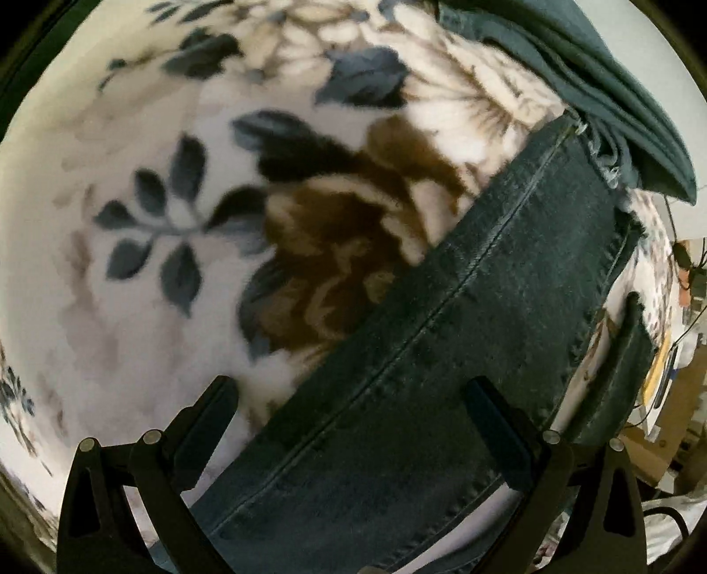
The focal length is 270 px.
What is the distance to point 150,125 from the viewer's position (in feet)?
0.246
